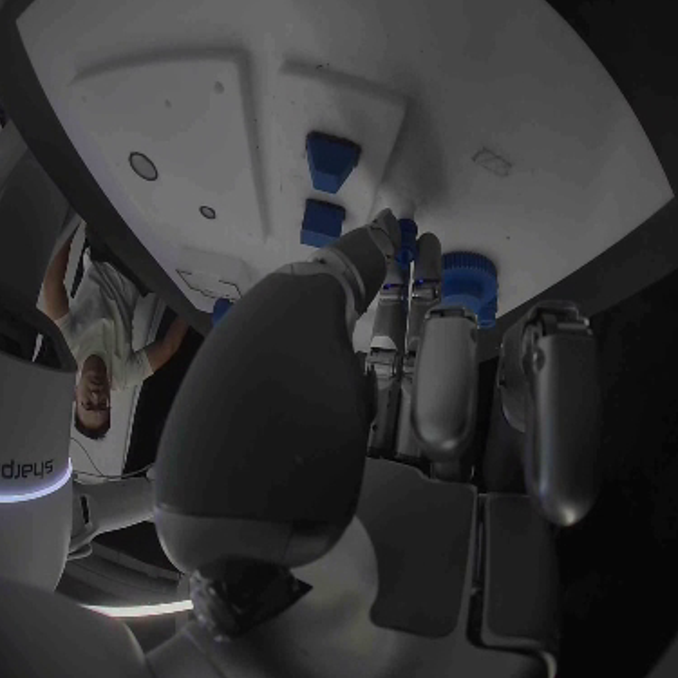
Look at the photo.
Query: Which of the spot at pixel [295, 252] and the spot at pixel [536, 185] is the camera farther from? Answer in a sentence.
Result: Comparing the spot at pixel [295, 252] with the spot at pixel [536, 185], the object at greater depth is the spot at pixel [295, 252].
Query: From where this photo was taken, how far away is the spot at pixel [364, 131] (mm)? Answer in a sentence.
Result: The estimated depth of the spot at pixel [364, 131] from the camera is 82 mm.
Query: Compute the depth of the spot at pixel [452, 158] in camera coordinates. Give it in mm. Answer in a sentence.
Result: From where the picture was taken, the spot at pixel [452, 158] is about 91 mm away.
